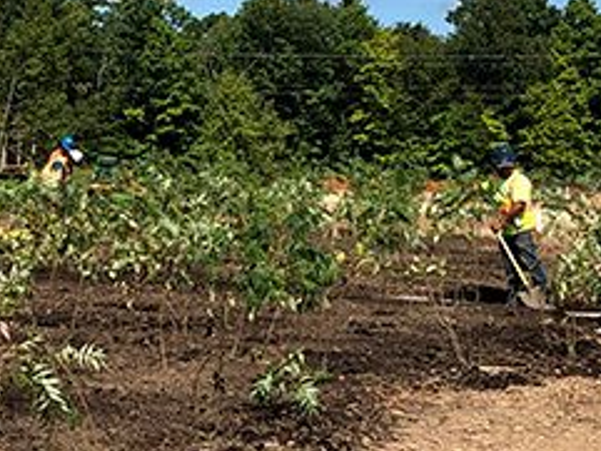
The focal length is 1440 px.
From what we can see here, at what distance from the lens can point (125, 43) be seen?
62818 millimetres

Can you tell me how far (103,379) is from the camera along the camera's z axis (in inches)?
305

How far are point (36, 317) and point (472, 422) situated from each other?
3589 millimetres

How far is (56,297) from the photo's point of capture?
37.1ft

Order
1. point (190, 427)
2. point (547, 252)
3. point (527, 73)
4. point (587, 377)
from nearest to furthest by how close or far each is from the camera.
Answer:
point (190, 427) < point (587, 377) < point (547, 252) < point (527, 73)

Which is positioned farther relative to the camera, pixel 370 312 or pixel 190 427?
pixel 370 312

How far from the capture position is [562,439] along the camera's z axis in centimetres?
741

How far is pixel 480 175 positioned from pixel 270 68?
201 feet

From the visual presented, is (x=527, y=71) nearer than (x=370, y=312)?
No

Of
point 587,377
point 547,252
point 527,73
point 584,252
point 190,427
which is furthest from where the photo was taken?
point 527,73

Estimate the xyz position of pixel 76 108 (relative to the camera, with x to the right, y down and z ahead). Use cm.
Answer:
(-925, -486, 5886)

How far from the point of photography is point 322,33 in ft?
239

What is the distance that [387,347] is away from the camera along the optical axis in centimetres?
966

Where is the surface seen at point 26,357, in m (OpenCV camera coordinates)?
(-1.20, 0.58, 6.21)

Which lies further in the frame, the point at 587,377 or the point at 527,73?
the point at 527,73

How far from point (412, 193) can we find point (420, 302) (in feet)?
3.73

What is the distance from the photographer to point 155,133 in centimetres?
6091

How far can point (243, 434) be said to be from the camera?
22.0ft

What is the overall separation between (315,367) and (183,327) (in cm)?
132

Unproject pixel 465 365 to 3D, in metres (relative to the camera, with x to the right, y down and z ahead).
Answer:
(1.00, 0.87, 9.17)

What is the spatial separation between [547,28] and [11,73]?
105 ft

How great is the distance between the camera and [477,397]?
27.5 ft

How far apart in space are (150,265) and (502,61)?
60890mm
